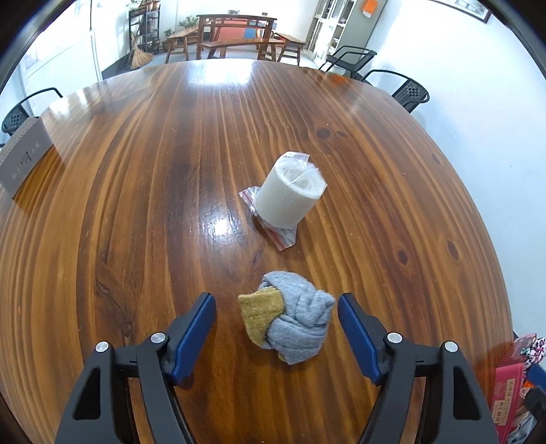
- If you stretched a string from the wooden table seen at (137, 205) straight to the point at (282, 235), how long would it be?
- approx. 12.3 cm
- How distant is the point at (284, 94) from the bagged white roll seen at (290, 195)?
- approx. 24.8 cm
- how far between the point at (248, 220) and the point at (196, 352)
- approx. 10.4 cm
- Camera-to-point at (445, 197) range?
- approx. 25.4 cm
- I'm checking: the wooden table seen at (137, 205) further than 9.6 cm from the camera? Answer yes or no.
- yes
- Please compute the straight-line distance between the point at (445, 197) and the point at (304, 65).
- approx. 326.4 cm
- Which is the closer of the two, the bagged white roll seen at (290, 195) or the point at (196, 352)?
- the point at (196, 352)
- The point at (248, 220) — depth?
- approx. 16.0 cm
